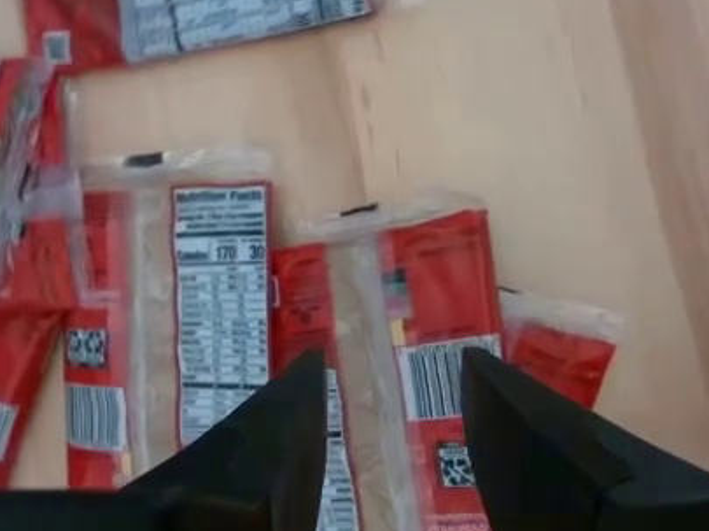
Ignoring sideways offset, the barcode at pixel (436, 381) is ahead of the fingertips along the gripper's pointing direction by 3 in.
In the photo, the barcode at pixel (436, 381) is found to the right of the gripper.
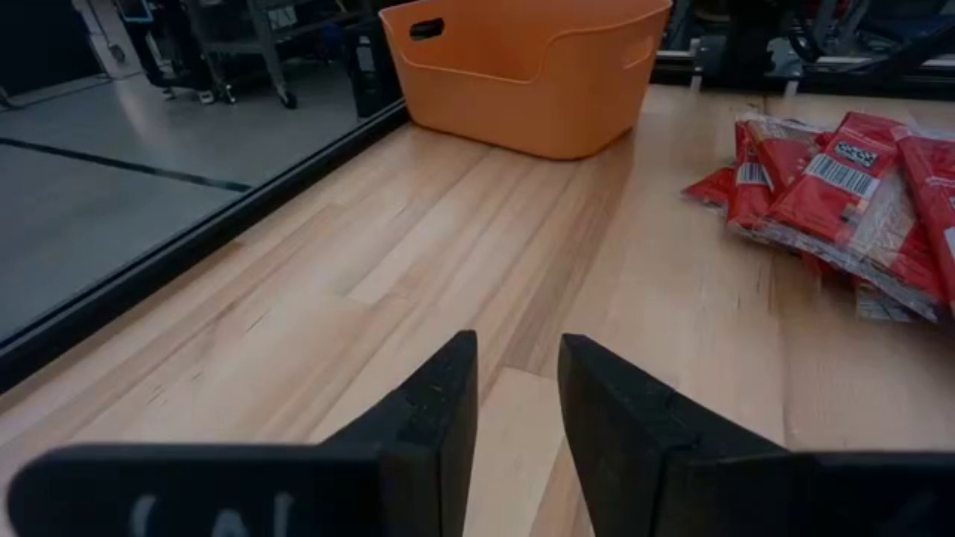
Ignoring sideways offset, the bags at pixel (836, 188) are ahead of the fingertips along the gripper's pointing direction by 8 in.
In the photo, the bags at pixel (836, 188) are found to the right of the gripper.
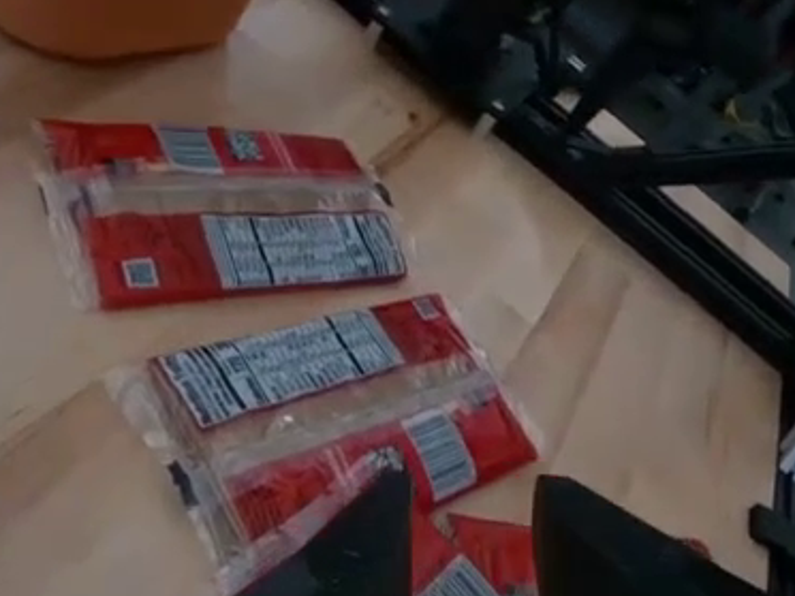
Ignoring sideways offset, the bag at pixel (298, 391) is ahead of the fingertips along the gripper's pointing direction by 7 in.
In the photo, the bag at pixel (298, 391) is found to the left of the gripper.
